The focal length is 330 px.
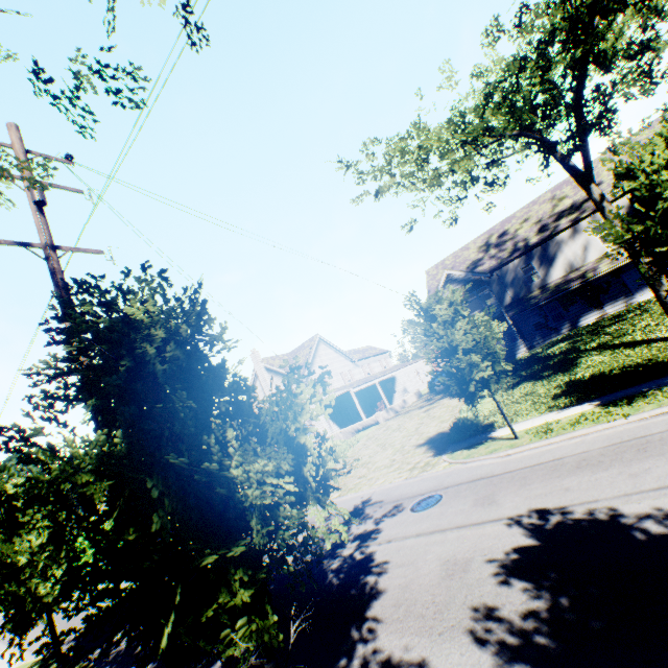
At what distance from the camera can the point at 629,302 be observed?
74.5ft

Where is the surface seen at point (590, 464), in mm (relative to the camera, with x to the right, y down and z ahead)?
(6203, 3171, 8086)

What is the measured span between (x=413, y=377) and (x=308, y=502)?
40212 millimetres

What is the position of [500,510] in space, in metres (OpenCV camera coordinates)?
(3.96, 4.21, 7.94)

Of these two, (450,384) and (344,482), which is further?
(344,482)

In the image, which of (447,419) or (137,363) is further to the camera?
(447,419)

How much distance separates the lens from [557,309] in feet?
82.8

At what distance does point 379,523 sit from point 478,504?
3354 millimetres

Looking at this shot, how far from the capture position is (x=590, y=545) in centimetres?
555

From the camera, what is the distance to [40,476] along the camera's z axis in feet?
10.3

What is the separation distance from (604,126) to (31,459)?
1786cm

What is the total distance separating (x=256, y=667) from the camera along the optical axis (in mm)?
6523

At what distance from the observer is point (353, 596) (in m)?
7.33

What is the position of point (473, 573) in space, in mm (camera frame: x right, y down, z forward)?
(2594, 4460, 6219)

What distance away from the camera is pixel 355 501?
14.1 metres

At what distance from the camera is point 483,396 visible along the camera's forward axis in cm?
1293

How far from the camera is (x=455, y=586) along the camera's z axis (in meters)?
6.11

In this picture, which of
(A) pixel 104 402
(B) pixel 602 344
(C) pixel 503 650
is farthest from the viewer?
(B) pixel 602 344

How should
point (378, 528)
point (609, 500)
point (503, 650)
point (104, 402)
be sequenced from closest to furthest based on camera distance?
point (104, 402) → point (503, 650) → point (609, 500) → point (378, 528)

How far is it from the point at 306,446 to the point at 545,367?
1905 cm

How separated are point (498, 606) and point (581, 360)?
15830 millimetres

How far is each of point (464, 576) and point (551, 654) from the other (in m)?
2.23

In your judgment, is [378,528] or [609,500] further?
[378,528]
